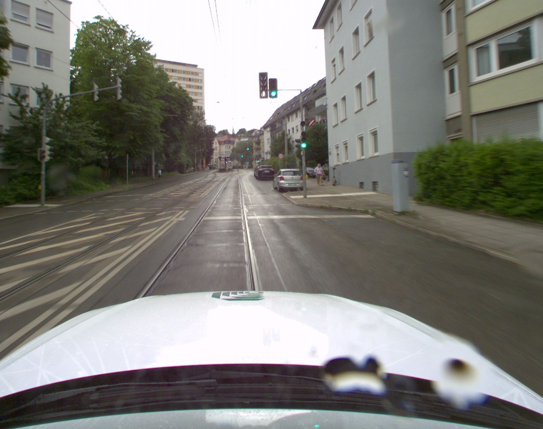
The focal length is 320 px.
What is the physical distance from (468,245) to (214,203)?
10.5 m

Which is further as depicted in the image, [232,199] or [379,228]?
[232,199]

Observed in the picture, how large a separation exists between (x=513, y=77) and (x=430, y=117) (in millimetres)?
3951

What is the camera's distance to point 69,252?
6.48 m

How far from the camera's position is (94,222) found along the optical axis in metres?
10.3

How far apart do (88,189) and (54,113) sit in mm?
7480

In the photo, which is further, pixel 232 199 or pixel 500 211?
pixel 232 199

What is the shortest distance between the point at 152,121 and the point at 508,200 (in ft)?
97.4

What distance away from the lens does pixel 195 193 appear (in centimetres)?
2089

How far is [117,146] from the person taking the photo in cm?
2981

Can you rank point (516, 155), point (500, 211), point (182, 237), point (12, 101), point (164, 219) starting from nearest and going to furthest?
point (182, 237) < point (516, 155) < point (500, 211) < point (164, 219) < point (12, 101)

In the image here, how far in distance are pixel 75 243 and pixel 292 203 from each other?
9534 mm

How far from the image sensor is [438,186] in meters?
11.8

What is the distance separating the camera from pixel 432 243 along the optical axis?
24.1 ft

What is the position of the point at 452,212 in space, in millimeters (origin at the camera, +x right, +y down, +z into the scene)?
(5412, -131, 10506)

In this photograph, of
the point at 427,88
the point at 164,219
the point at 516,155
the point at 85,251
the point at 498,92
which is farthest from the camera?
the point at 427,88

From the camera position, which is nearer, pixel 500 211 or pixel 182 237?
pixel 182 237

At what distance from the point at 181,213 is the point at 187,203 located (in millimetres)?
3360

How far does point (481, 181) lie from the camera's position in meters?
9.86

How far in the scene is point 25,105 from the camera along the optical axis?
18.4m

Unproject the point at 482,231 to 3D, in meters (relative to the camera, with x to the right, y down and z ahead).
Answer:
(4.65, 0.32, 7.89)

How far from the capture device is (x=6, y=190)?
1567cm

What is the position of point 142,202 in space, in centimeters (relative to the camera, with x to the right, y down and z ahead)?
(-706, -64, 1661)
